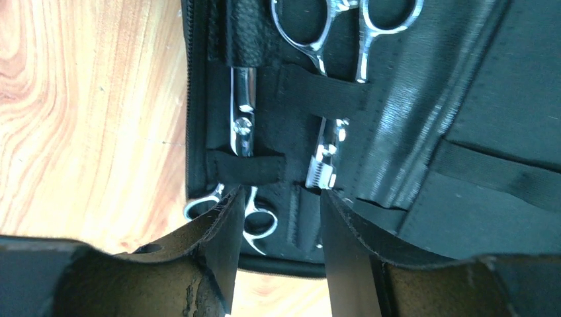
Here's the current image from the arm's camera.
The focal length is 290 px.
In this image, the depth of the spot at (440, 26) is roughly 11.1cm.
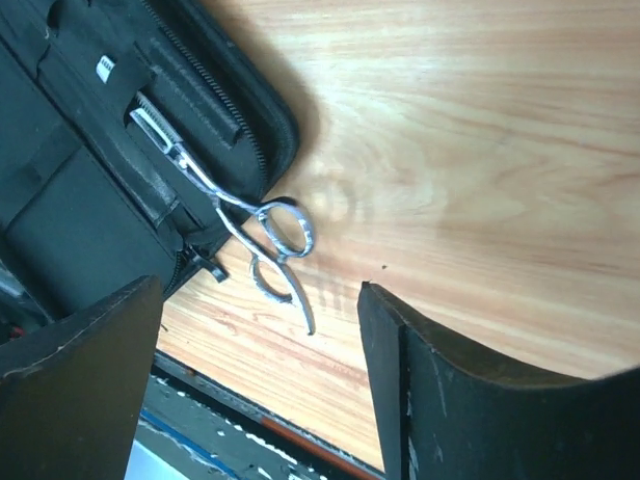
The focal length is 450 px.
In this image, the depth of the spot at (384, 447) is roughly 11.2cm.
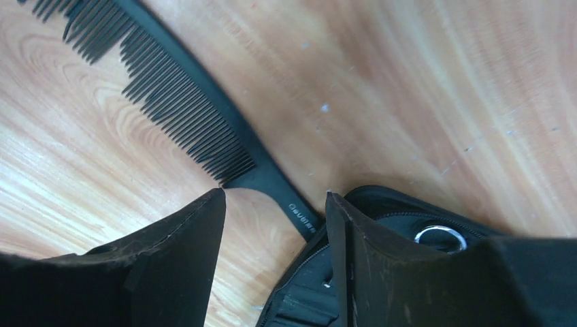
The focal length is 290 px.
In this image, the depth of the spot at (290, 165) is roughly 14.8cm.
